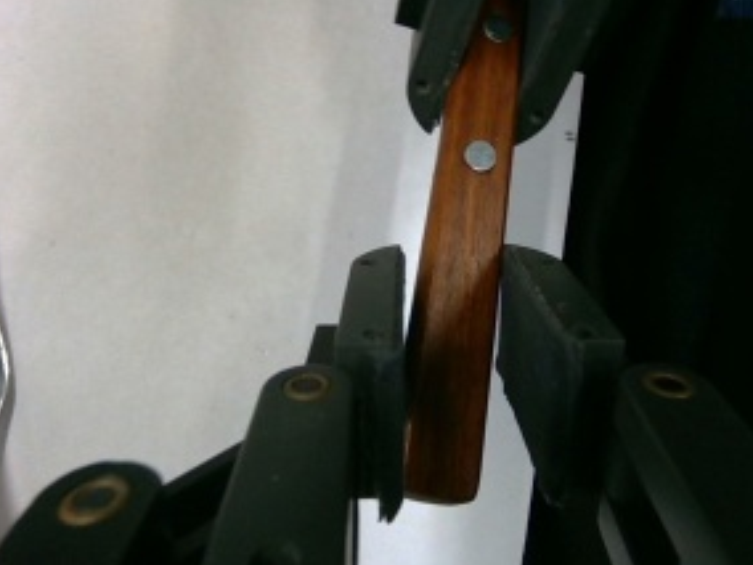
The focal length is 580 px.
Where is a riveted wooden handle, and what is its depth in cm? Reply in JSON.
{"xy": [462, 242], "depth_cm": 9.2}
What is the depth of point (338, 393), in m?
0.066
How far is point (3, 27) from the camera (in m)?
0.169
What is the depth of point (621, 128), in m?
0.181
